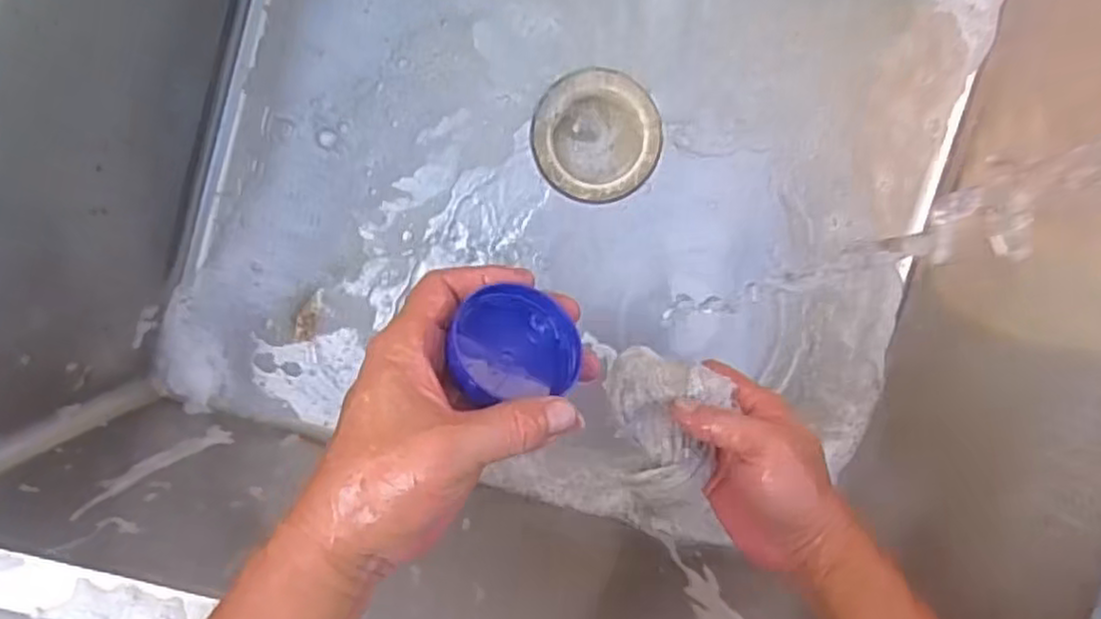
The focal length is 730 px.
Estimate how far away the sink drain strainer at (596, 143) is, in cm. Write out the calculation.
Edges: (596, 67), (596, 204)
Actual span ~ 11.8 cm
Span in pixels = 204 - 67 = 137 px
Distance = focal length * actual span / span in pixels = 730 * 11.8 / 137 = 62.9 cm
